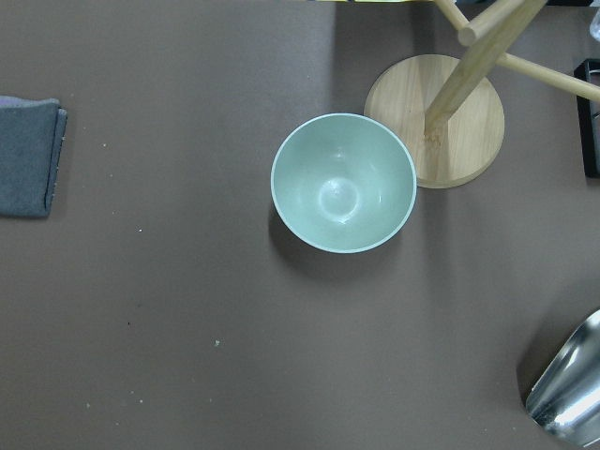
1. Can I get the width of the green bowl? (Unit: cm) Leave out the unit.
13.4
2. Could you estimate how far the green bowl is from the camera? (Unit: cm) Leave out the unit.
44.7
